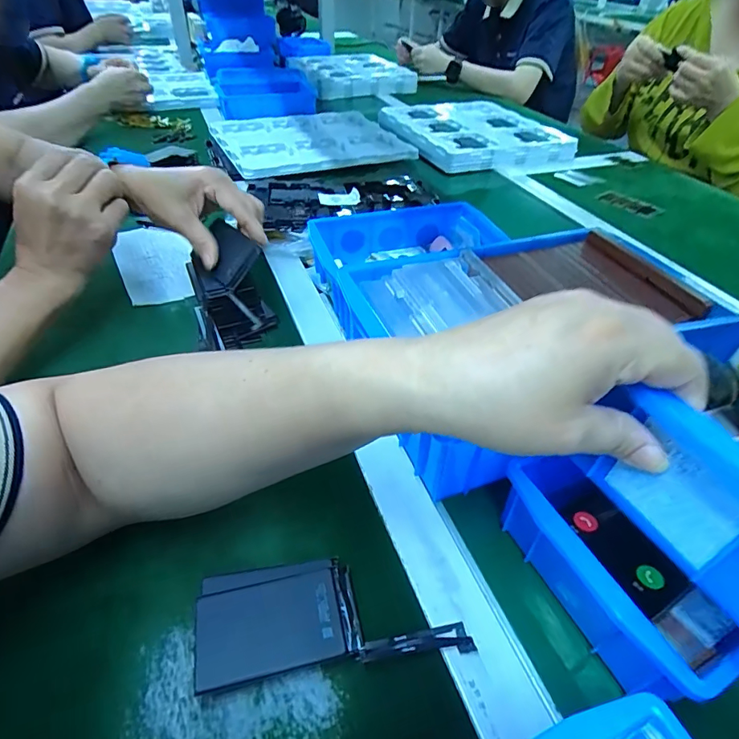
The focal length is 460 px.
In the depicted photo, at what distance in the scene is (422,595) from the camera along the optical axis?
0.277m

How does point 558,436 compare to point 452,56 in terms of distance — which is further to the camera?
point 452,56

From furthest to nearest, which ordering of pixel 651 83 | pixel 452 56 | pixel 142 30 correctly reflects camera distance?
pixel 142 30
pixel 452 56
pixel 651 83

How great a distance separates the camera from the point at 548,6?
1.298 m

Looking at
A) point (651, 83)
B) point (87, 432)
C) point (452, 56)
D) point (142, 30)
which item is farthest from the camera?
point (142, 30)

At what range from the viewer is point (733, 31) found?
3.082 feet

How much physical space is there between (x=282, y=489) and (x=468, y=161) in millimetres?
720

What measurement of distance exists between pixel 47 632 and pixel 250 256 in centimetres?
30.6

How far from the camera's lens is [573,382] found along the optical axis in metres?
0.172

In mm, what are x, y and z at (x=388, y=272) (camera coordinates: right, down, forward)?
(17, -85, 404)

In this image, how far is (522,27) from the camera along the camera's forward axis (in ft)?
4.591

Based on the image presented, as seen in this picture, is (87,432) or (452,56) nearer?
(87,432)

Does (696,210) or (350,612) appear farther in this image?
(696,210)

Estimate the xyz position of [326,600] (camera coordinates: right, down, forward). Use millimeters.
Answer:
(-24, 130, 259)

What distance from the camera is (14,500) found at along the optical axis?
21.7 centimetres

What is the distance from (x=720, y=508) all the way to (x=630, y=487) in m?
0.037

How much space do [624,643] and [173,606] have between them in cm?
25.0

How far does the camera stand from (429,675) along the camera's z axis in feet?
0.809

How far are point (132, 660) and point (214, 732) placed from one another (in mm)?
59

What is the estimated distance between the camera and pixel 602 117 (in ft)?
3.471

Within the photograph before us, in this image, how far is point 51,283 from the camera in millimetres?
380

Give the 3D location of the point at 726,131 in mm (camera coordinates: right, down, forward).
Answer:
(679, -453, 877)

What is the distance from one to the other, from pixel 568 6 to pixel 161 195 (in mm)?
1465
